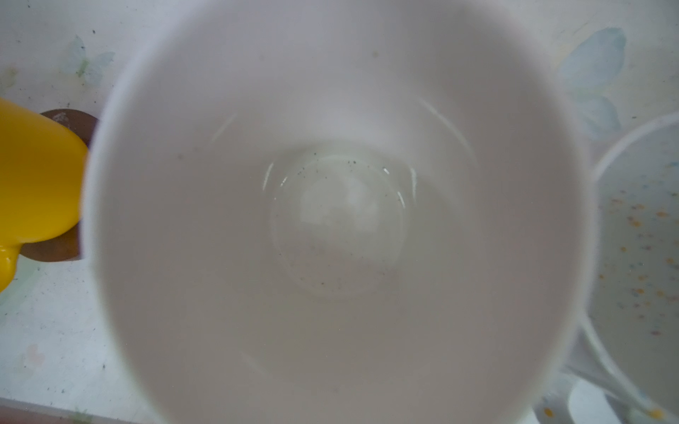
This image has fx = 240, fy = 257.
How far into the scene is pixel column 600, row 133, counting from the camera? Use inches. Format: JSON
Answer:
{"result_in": 6.7}
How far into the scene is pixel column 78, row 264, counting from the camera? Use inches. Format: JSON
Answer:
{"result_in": 7.3}
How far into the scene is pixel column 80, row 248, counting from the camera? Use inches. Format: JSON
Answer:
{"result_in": 7.0}
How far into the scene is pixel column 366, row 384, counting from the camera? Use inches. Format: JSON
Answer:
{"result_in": 3.5}
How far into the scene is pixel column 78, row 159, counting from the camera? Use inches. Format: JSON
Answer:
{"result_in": 6.4}
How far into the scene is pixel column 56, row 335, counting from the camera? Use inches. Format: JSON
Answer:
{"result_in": 7.2}
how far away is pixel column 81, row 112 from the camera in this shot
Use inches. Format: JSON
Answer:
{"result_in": 7.2}
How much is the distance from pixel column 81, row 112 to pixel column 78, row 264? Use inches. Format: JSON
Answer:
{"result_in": 4.3}
